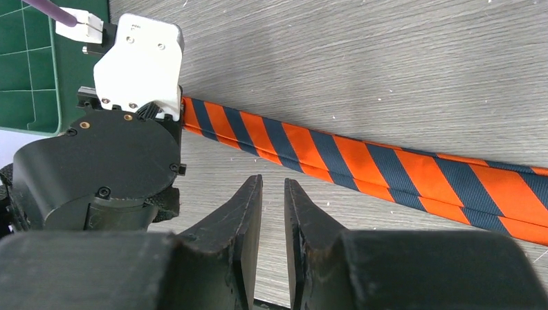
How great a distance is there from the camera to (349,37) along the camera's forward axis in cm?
26.9

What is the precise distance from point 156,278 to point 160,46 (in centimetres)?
19.8

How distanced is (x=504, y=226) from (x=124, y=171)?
25.8 cm

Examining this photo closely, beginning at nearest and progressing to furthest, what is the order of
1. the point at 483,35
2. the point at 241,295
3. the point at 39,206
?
the point at 241,295
the point at 39,206
the point at 483,35

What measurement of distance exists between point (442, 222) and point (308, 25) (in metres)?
0.215

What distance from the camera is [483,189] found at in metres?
0.225

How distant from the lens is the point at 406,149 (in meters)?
0.253

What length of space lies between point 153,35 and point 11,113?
486mm

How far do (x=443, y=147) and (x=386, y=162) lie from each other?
0.046 metres

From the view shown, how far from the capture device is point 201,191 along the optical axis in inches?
15.47

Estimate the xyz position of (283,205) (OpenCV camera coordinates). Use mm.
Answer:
(10, 56, 330)

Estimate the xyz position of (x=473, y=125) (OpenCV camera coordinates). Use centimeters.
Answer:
(15.5, -2.3, 22.9)

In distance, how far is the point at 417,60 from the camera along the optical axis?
0.796 ft

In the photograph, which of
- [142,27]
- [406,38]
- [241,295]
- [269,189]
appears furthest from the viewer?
[269,189]

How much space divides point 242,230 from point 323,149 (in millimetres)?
209

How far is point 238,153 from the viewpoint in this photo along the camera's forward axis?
35.3 centimetres

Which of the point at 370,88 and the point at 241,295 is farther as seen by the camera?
the point at 370,88

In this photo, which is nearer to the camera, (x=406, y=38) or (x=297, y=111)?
(x=406, y=38)

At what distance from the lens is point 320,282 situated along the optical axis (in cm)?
5.2

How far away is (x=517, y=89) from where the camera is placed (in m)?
0.212

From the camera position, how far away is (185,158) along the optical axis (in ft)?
1.314

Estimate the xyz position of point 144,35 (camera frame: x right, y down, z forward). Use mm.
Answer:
(-85, -79, 197)

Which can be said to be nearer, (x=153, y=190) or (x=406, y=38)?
(x=153, y=190)
